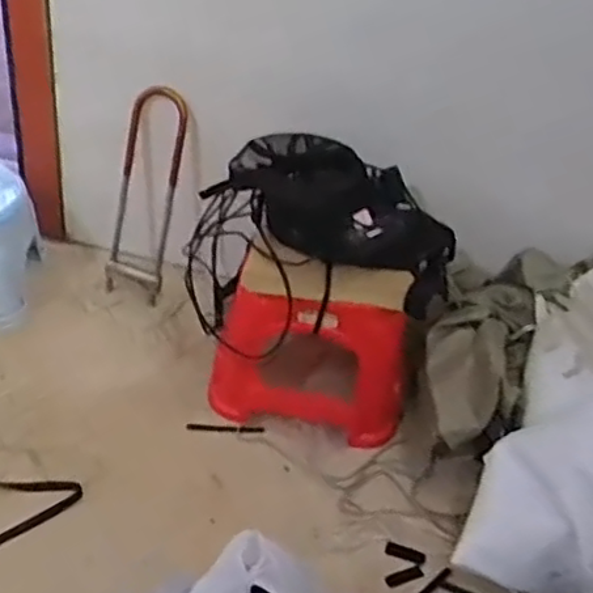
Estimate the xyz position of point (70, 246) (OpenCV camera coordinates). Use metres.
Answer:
(-0.461, -0.101, 1.560)

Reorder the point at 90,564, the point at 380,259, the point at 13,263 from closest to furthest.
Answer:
the point at 90,564
the point at 380,259
the point at 13,263

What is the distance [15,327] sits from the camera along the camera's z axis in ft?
4.63

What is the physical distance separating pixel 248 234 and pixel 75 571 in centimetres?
55.6

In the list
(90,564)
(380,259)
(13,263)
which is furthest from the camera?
(13,263)

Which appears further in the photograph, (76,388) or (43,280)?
(43,280)

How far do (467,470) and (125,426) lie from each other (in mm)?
555

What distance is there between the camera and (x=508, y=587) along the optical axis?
1197 mm

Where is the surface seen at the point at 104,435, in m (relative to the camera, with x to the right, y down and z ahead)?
(-0.305, 0.219, 1.234)

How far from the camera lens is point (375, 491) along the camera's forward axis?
4.195ft

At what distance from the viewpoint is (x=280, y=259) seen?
117.5 centimetres

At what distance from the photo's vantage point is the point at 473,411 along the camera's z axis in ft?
3.93

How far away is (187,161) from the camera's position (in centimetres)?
146.4

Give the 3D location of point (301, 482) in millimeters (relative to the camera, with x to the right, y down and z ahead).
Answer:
(7, 291, 1248)

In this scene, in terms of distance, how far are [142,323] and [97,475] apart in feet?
1.09

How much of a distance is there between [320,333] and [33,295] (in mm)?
579

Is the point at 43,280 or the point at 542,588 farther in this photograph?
the point at 43,280

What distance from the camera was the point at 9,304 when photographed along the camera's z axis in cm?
141.0

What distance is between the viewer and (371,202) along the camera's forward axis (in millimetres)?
1213

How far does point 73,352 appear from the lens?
1353 millimetres

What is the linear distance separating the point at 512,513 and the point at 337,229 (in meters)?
0.48

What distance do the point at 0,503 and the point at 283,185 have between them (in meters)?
0.64

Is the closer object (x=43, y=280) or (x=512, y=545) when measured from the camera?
(x=512, y=545)
